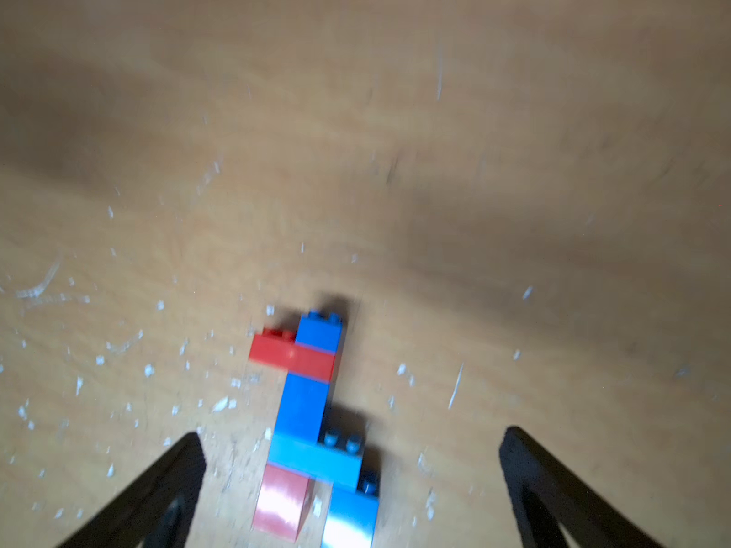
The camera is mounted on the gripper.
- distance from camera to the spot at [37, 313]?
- 10.6 inches.
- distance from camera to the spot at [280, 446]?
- 7.8 inches.
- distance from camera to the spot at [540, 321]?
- 9.6 inches.
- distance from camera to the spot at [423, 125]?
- 10.9 inches.
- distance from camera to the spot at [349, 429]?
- 9.3 inches.
